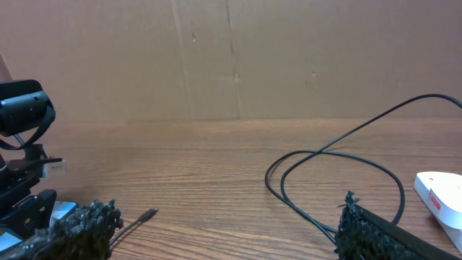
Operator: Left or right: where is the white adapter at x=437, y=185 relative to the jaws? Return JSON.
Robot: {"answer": "right"}
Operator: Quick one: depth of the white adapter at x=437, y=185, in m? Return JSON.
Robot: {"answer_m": 0.304}
